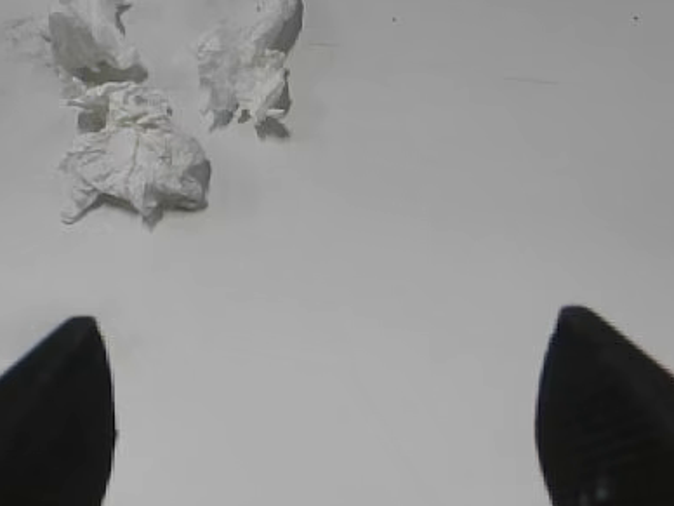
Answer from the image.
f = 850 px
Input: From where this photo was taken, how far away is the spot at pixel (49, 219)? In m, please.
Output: Approximately 0.376 meters
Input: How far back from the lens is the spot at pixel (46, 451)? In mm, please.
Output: Approximately 96 millimeters
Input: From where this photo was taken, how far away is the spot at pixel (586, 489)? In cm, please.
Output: Approximately 10.6 centimeters
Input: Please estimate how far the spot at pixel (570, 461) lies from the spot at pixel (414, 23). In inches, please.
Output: Approximately 15.4 inches
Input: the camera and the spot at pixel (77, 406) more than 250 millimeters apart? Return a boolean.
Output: False
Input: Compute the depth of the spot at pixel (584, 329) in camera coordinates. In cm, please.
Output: Approximately 11.1 centimeters
